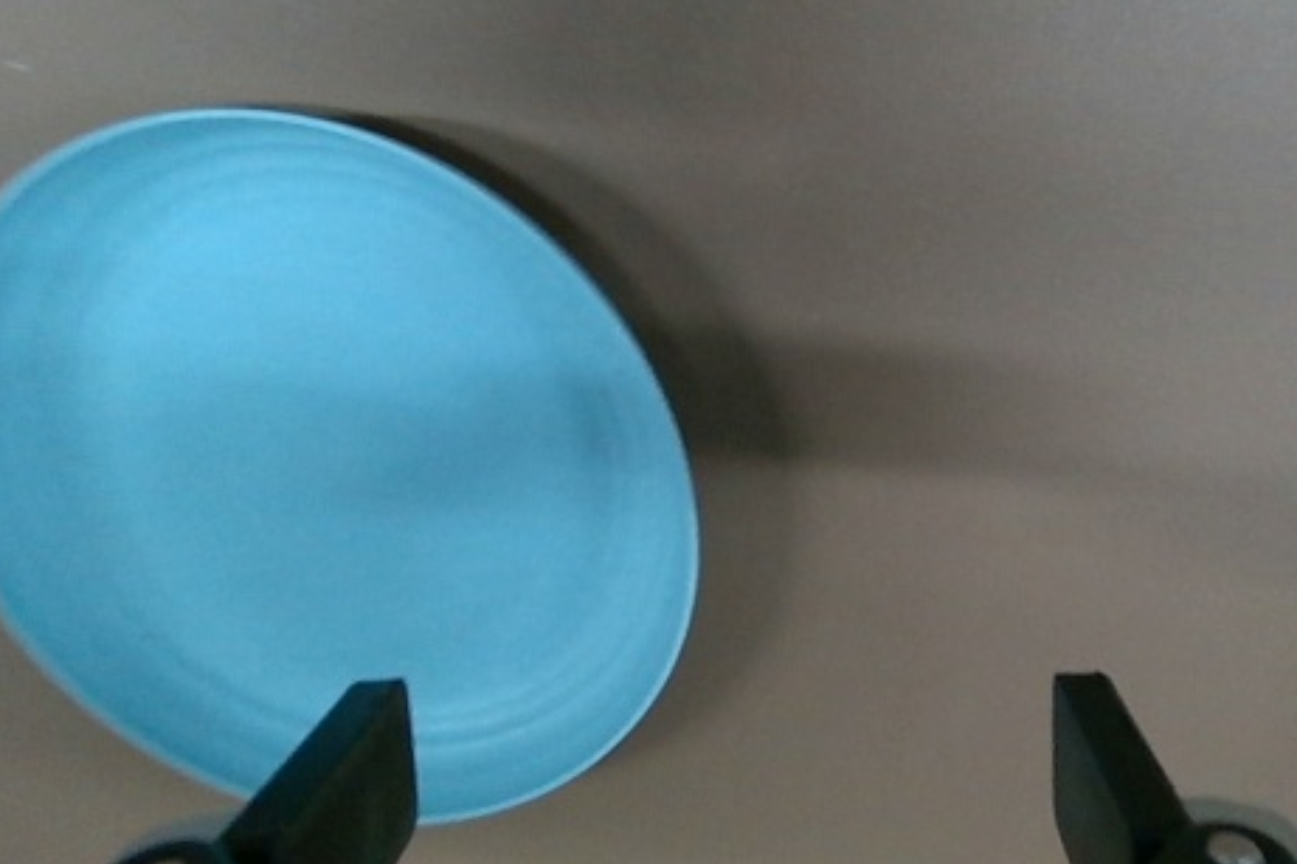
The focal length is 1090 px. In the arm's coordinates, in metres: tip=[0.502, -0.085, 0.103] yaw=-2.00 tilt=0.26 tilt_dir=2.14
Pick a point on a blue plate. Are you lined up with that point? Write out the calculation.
Blue plate: at (285, 423)
Going straight down, the gripper lands at: (820, 396)
Error right in the picture ≈ -0.141 m
Error up in the picture ≈ -0.013 m
Picture right, in the arm's axes = (cos(yaw), sin(yaw)) = (cos(-2.00), sin(-2.00)) = (-0.416, -0.909)
Picture up, in the arm's axes = (-sin(yaw), cos(yaw)) = (0.909, -0.416)
Move = error right × picture right + error up × picture up = -0.141 × (-0.416, -0.909) + (-0.013) × (0.909, -0.416) = (0.047, 0.134) m
New position = tip + move = (0.502, -0.085) + (0.047, 0.134) = (0.549, 0.049) m
Distance to move = √(0.047² + 0.134²) = 0.142 m
Lined up (within 0.02 m)? 0.142 ≥ 0.02, so no
